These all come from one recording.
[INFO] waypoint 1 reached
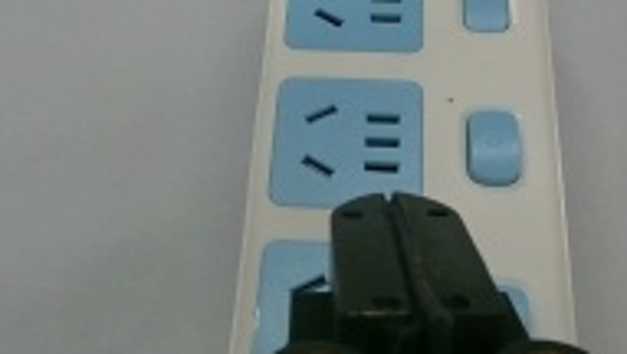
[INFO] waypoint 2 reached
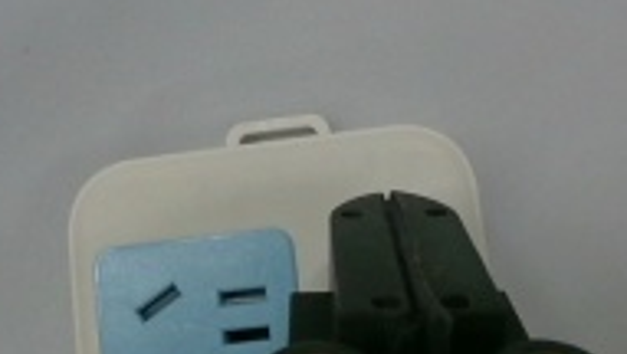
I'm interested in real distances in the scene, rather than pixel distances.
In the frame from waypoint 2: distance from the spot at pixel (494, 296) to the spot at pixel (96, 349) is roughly 74 mm
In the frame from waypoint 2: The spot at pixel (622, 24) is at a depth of 151 mm.
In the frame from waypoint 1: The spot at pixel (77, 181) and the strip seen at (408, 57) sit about 96 mm from each other.
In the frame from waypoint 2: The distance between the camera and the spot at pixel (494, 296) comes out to 78 mm.
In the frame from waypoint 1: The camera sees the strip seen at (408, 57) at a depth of 175 mm.
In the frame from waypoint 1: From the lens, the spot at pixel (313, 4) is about 183 mm away.
